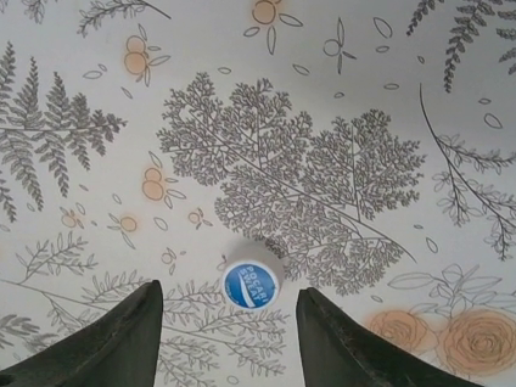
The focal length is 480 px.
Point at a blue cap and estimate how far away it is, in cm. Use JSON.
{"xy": [250, 284], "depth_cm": 23.1}
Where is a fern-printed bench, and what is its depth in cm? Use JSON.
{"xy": [353, 88], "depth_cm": 20.1}
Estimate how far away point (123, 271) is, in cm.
25.9
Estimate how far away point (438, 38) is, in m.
0.188
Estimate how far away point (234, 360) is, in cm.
26.8
